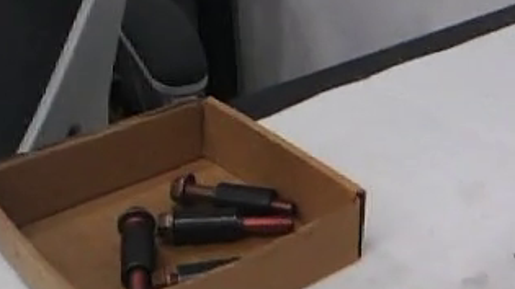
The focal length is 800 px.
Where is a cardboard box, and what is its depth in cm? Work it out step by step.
Location: (48, 204)
Edge pixels: (28, 286), (297, 150)
Apparent span = √((297 − 28)² + (286 − 150)²) = 301 px
Physical span ≈ 16.6 cm
Depth = focal length × physical span / apparent span = 800 × 16.6 / 301 = 44.1 cm
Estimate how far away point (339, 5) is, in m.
1.277
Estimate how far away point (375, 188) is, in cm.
49.0
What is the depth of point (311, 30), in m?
1.373
